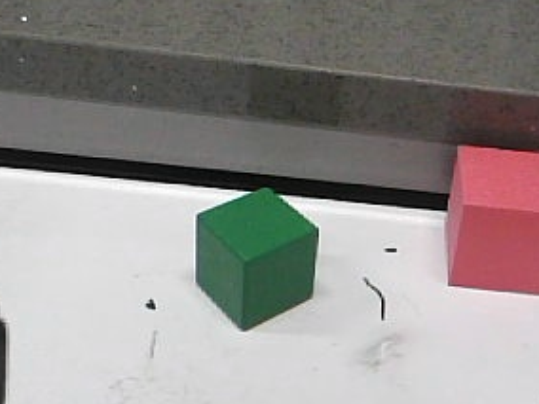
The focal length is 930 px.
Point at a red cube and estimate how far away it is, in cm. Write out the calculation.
Location: (507, 217)
Edges: (501, 288), (514, 152)
Apparent span = √((514 − 501)² + (288 − 152)²) = 137 px
True span ≈ 7.9 cm
Depth = focal length × true span / apparent span = 930 × 7.9 / 137 = 53.6 cm
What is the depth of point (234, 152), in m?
0.59
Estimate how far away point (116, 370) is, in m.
0.46
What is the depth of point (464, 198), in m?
0.51
